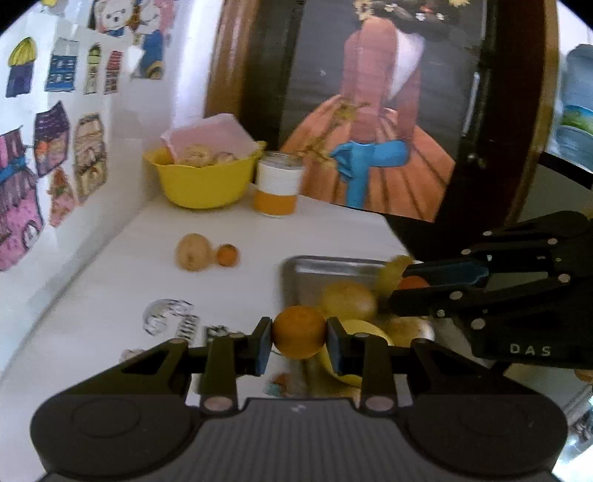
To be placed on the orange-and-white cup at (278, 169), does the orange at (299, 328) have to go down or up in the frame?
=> Up.
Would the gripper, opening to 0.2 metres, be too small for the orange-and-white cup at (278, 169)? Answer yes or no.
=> No.
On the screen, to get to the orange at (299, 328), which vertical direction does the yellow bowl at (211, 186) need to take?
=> Down.
